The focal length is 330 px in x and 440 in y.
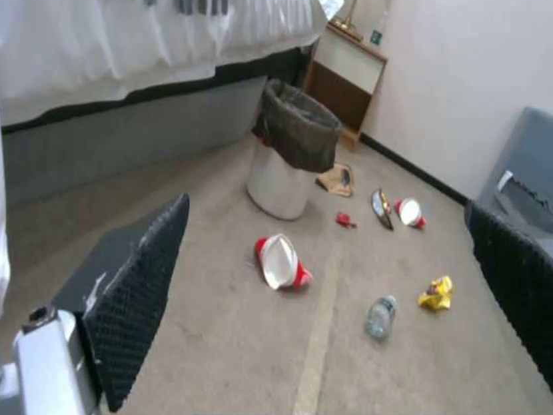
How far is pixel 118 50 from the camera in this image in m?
0.537

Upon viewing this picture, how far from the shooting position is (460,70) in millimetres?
1868

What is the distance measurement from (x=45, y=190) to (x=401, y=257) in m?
1.066

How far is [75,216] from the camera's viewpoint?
691mm

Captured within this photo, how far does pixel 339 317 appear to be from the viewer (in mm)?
797

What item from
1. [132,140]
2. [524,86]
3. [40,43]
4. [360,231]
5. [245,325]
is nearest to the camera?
[40,43]

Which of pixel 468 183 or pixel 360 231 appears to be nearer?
pixel 360 231

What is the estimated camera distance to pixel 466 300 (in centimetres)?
114.7

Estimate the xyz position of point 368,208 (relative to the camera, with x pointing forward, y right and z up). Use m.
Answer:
(1.385, 0.392, -0.002)

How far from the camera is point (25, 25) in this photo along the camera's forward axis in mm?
390

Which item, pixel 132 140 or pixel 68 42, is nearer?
pixel 68 42

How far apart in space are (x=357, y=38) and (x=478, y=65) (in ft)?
2.390

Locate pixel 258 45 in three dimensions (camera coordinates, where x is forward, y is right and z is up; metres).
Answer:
(1.118, -0.060, 0.417)

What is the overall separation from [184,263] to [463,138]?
6.172ft

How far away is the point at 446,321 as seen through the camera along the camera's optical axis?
39.02 inches

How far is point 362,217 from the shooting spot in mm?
1294

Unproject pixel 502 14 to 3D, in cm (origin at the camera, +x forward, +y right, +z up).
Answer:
(172.4, 123.5, 79.1)

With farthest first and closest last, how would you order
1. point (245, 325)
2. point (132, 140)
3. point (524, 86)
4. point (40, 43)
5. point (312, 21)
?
1. point (524, 86)
2. point (312, 21)
3. point (132, 140)
4. point (245, 325)
5. point (40, 43)

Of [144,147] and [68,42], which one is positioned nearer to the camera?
[68,42]

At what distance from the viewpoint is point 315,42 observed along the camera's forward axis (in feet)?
5.783

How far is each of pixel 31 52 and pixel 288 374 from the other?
544 mm

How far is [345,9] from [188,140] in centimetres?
136.3

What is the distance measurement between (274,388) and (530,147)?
185.5cm
